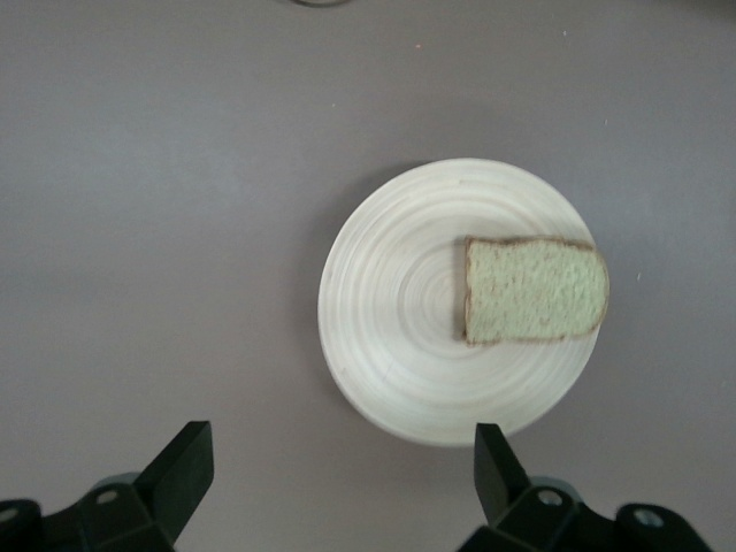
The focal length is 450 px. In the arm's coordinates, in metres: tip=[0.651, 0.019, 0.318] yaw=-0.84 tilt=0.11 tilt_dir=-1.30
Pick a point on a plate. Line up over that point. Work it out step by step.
Plate: pixel (391, 299)
Where the gripper would land: (333, 303)
Gap right in the image ≈ 0.062 m
Gap up in the image ≈ -0.002 m
Image right, in the arm's axes = (cos(yaw), sin(yaw)) = (cos(-0.84), sin(-0.84)) = (0.667, -0.745)
Image up, in the arm's axes = (-sin(yaw), cos(yaw)) = (0.745, 0.667)
Move = gap right * image right + gap up * image up = 0.062 * (0.667, -0.745) + (-0.002) * (0.745, 0.667) = (0.040, -0.048) m
New position = tip + move = (0.651, 0.019) + (0.040, -0.048) = (0.691, -0.029) m
Distance to move = sqrt(0.040^2 + (-0.048)^2) = 0.062 m
Lined up already (within 0.02 m)? 0.062 >= 0.02, so no
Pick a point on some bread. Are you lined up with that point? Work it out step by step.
Bread: pixel (536, 289)
Where the gripper would land: (333, 303)
Gap right in the image ≈ 0.211 m
Gap up in the image ≈ 0.009 m
Image right, in the arm's axes = (cos(yaw), sin(yaw)) = (cos(-0.84), sin(-0.84)) = (0.667, -0.745)
Image up, in the arm's axes = (-sin(yaw), cos(yaw)) = (0.745, 0.667)
Move = gap right * image right + gap up * image up = 0.211 * (0.667, -0.745) + 0.009 * (0.745, 0.667) = (0.147, -0.151) m
New position = tip + move = (0.651, 0.019) + (0.147, -0.151) = (0.798, -0.132) m
Distance to move = sqrt(0.147^2 + (-0.151)^2) = 0.211 m
Lined up (within 0.02 m)? 0.211 >= 0.02, so no
